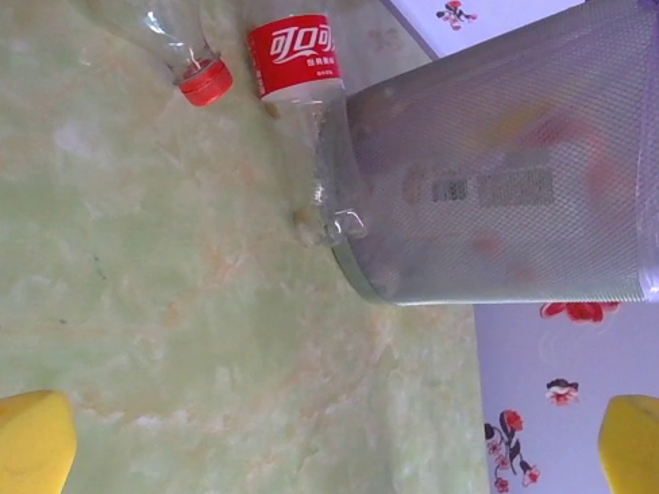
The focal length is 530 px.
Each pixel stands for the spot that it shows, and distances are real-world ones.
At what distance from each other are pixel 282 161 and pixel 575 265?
0.226 metres

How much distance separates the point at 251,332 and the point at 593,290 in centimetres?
24.3

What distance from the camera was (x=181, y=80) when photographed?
0.297 m

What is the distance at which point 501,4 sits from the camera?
0.689 m

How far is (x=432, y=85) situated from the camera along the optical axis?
1.329 ft

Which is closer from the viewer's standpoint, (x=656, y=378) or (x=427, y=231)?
(x=427, y=231)

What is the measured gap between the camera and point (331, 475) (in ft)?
1.364

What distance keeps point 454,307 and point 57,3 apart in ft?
1.881

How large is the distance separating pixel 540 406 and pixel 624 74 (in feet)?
1.896

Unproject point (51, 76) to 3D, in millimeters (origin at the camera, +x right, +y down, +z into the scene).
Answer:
(-137, -84, 255)

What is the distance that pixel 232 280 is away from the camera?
1.146 ft

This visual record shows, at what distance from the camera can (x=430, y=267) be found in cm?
42.4

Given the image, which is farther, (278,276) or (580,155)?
(278,276)

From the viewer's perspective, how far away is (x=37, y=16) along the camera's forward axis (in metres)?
0.252

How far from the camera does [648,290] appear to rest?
1.183ft

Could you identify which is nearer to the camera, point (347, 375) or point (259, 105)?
point (259, 105)

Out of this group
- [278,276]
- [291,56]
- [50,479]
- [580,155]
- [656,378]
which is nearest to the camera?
[50,479]

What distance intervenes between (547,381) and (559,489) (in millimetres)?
145

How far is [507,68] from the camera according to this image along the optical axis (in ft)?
1.206

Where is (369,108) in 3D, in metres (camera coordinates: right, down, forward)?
(0.034, -0.117, 0.443)

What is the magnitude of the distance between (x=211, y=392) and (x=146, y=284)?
0.257ft

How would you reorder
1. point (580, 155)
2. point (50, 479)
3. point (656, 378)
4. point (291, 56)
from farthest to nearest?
1. point (656, 378)
2. point (291, 56)
3. point (580, 155)
4. point (50, 479)

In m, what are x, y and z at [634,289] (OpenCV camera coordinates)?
(0.209, 0.029, 0.364)
